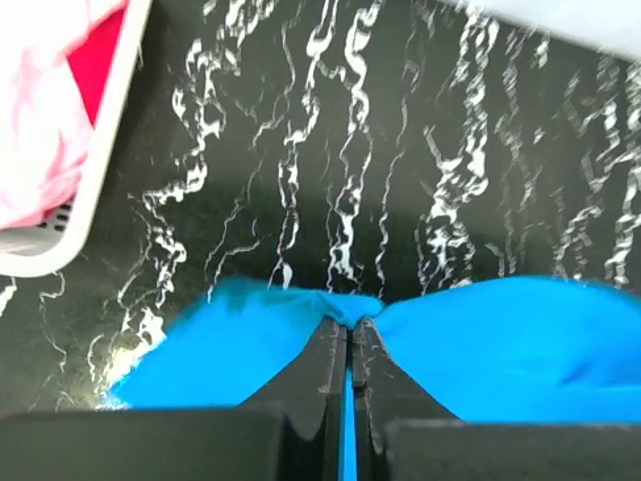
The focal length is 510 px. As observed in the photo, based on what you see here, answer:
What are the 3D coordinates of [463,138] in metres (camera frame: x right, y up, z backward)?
(0.154, 0.109, -0.545)

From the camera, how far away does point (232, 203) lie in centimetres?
49.4

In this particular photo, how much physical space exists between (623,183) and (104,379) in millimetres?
581

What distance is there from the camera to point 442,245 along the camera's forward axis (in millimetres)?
522

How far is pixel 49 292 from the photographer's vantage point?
1.494 feet

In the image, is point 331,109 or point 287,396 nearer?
point 287,396

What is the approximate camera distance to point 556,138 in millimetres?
565

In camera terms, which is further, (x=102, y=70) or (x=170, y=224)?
(x=170, y=224)

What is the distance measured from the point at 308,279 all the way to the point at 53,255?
21.8cm

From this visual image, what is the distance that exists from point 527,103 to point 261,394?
568 mm

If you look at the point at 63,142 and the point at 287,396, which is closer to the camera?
the point at 287,396

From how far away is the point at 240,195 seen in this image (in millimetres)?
497

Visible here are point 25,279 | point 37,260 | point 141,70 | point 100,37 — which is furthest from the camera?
point 141,70

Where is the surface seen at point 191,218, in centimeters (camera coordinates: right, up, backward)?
(-11.8, 2.0, -48.5)

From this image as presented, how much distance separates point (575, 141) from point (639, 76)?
5.17 inches

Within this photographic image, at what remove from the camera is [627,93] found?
1.941 feet

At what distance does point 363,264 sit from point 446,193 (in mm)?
118

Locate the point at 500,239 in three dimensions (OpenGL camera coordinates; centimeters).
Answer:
(19.2, 0.1, -53.3)

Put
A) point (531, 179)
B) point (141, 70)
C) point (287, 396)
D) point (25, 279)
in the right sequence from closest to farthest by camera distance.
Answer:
1. point (287, 396)
2. point (25, 279)
3. point (141, 70)
4. point (531, 179)

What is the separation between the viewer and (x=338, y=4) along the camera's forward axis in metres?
0.547

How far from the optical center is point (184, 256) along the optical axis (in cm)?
47.9

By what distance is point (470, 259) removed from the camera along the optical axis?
1.719 ft

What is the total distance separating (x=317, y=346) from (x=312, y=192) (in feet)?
1.317
